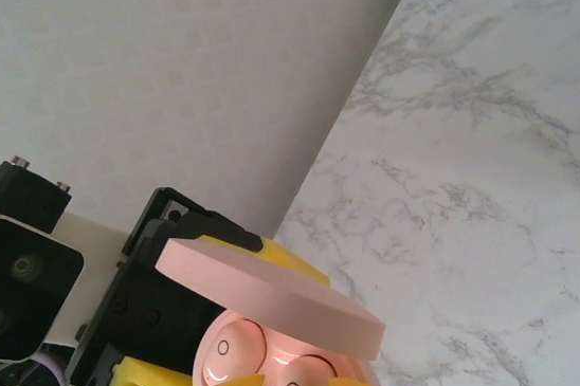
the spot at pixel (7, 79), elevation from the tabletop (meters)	0.45
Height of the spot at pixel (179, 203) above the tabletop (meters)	0.36
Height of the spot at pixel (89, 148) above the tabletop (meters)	0.33
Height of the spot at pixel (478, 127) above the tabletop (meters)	0.00
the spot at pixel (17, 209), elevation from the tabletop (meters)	0.41
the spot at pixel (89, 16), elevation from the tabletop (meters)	0.40
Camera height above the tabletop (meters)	0.42
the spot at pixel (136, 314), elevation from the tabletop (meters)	0.36
